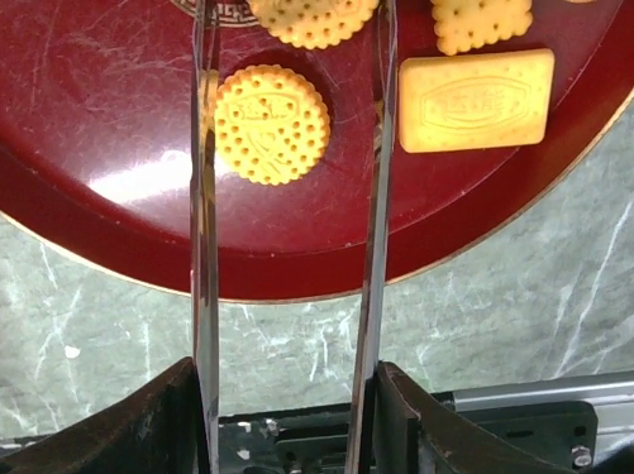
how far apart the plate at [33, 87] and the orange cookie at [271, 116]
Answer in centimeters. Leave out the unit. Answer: 10.2
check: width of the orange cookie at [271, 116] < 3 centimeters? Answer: nope
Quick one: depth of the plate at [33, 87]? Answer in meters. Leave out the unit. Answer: 0.227
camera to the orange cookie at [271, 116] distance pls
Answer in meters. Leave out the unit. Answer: 0.215
